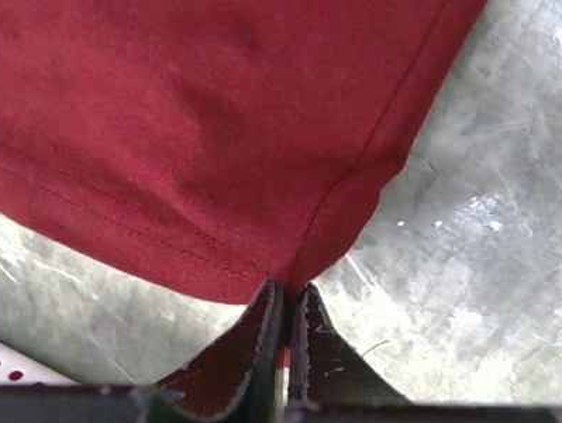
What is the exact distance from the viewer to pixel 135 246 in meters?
0.192

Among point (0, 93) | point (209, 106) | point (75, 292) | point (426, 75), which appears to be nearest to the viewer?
point (426, 75)

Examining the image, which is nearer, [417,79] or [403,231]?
[417,79]

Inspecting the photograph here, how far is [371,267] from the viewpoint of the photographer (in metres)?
0.170

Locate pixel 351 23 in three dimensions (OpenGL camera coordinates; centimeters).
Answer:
(1.7, 4.5, -13.1)

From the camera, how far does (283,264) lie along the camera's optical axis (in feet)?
0.566

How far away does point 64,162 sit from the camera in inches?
7.38

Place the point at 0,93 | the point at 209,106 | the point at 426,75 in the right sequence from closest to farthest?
the point at 426,75 → the point at 209,106 → the point at 0,93

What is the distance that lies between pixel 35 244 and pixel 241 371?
162 millimetres

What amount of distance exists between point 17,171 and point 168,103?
70mm

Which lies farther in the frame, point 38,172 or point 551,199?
point 38,172

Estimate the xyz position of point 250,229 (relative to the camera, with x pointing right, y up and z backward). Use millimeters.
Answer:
(-9, -5, -169)

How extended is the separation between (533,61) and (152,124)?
0.104 meters

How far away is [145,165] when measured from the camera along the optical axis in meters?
0.173

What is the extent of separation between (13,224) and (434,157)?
16.3 cm

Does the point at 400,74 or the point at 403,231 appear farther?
the point at 403,231

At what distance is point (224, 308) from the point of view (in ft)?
0.662

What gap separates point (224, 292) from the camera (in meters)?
0.189

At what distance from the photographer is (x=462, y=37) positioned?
0.411 feet

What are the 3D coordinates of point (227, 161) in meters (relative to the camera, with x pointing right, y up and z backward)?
(-0.015, 0.014, -0.161)

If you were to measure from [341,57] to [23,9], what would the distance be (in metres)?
0.095

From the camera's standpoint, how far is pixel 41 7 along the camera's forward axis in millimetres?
161

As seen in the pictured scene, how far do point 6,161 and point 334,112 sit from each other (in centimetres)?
11.9
